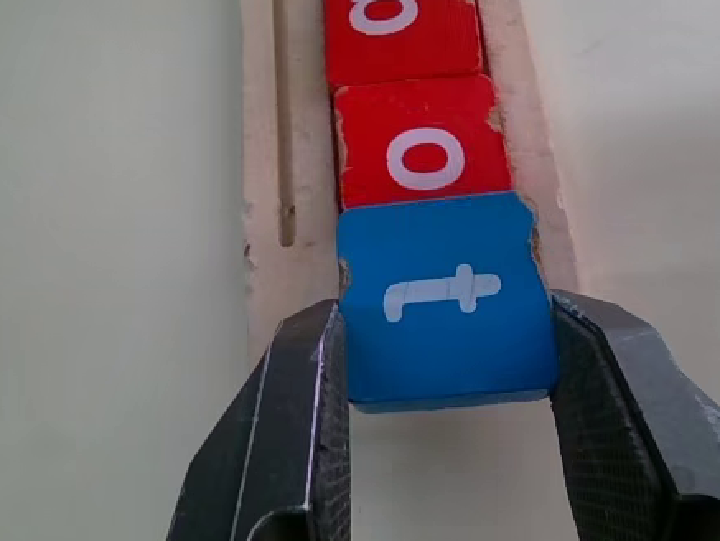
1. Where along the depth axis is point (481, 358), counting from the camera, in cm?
8.9 centimetres
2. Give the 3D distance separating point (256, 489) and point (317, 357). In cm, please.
2.1 centimetres
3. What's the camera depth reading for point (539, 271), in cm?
9.4 centimetres
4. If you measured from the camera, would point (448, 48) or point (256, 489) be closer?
point (256, 489)
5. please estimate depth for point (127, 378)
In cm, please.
11.9 centimetres
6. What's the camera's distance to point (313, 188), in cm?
12.4 centimetres
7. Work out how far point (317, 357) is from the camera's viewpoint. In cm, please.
7.8 centimetres
